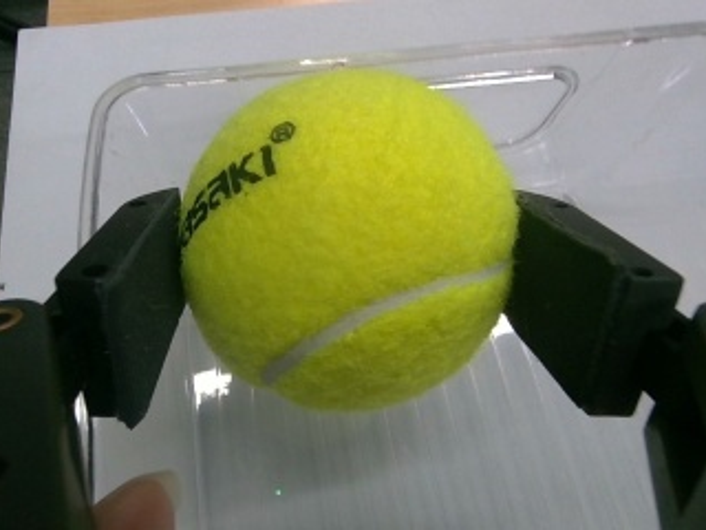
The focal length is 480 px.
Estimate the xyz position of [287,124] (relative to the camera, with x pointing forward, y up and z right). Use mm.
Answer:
(67, 20, -9)

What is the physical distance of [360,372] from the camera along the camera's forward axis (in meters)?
0.07

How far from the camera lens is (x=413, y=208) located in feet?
0.21

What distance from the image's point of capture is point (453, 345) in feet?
0.24

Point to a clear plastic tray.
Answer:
(638, 122)

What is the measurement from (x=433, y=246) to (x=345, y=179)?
0.01 metres

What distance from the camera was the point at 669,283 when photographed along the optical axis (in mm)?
76

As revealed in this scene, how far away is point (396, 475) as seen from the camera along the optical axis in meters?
0.14

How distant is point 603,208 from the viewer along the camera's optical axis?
19.3 cm

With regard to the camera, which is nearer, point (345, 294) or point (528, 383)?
point (345, 294)

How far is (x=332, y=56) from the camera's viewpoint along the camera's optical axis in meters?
0.21

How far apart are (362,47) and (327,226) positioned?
7.03 inches

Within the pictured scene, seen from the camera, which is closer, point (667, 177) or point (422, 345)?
point (422, 345)

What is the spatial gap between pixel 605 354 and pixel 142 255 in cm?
7.8

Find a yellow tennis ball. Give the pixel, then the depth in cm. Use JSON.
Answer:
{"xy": [345, 232], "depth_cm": 6.3}

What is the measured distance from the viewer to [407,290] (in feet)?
0.22

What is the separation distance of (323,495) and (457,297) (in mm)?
96

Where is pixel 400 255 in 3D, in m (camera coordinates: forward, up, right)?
(0.065, 0.001, 0.006)

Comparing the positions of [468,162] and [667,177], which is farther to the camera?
[667,177]
